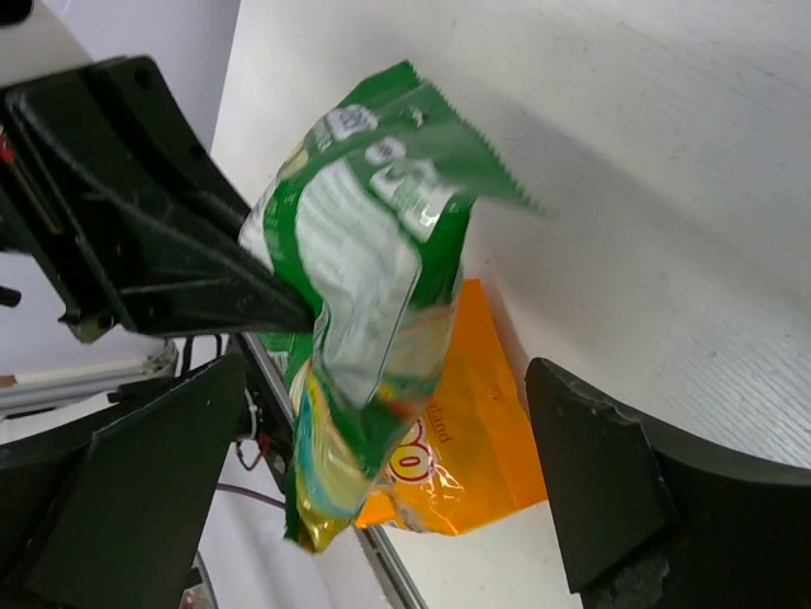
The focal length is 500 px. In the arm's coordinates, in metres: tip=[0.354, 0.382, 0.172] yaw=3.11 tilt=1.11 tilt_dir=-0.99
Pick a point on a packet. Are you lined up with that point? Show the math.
Packet: at (359, 222)
Spot straight below the gripper: (384, 367)
Error right in the image ≈ 0.011 m (measured parallel to the ground, though from here the point appears left of the landing spot)
Error up in the image ≈ 0.040 m
Image right, in the arm's axes = (cos(yaw), sin(yaw)) = (cos(3.11), sin(3.11)) = (-1.000, 0.032)
Image up, in the arm's axes = (-sin(yaw), cos(yaw)) = (-0.032, -1.000)
Move = error right × image right + error up × image up = 0.011 × (-1.000, 0.032) + 0.040 × (-0.032, -1.000) = (-0.012, -0.040) m
Target = tip + move = (0.354, 0.382) + (-0.012, -0.040) = (0.342, 0.342) m
Distance to move = √((-0.012)² + (-0.040)²) = 0.042 m
Lined up (within 0.02 m)? 0.042 ≥ 0.02, so no
